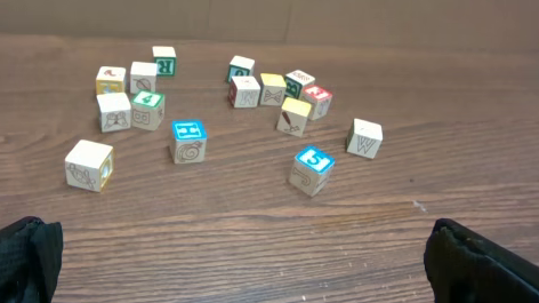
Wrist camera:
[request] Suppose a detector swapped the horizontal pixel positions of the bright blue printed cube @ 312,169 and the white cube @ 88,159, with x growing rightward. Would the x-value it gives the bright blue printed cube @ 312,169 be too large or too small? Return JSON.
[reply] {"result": "too small"}
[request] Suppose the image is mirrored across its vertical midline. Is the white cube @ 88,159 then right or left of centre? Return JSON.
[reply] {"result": "right"}
